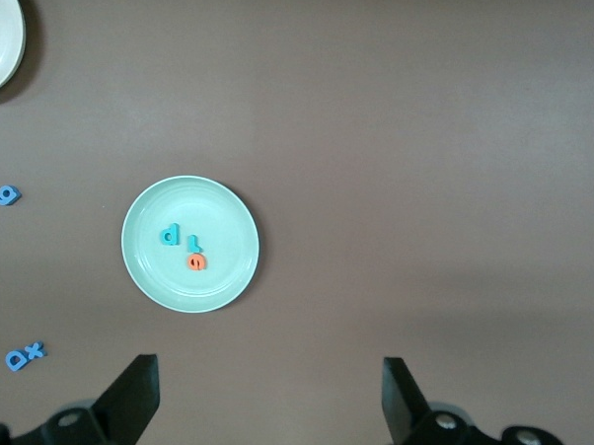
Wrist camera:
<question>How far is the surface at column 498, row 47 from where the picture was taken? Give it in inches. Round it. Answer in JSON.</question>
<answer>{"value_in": 20}</answer>
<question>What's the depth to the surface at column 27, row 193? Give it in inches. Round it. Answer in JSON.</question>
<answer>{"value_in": 23}</answer>
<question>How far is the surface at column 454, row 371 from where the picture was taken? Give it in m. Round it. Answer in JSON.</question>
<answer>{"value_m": 0.57}</answer>
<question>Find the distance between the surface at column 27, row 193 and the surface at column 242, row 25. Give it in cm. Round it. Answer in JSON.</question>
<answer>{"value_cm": 41}</answer>
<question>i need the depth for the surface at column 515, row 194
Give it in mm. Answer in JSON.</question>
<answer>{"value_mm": 537}</answer>
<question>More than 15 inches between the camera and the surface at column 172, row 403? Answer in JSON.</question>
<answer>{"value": true}</answer>
